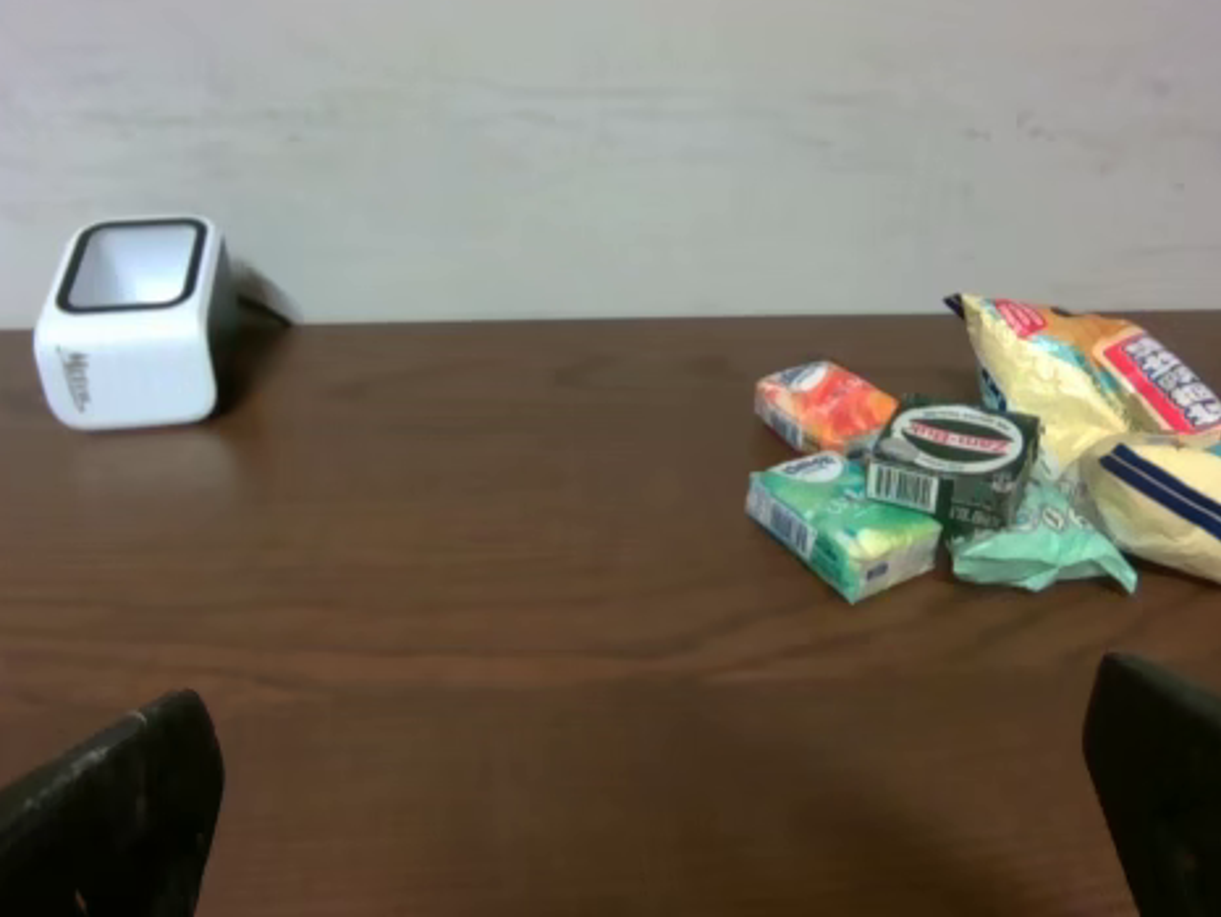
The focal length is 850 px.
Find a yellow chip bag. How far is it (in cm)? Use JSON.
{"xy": [1196, 509], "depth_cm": 34.3}
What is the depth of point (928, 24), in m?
0.522
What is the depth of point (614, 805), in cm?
27.7
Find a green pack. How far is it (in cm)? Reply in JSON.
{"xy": [863, 541], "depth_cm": 35.7}
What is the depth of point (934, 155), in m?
0.565
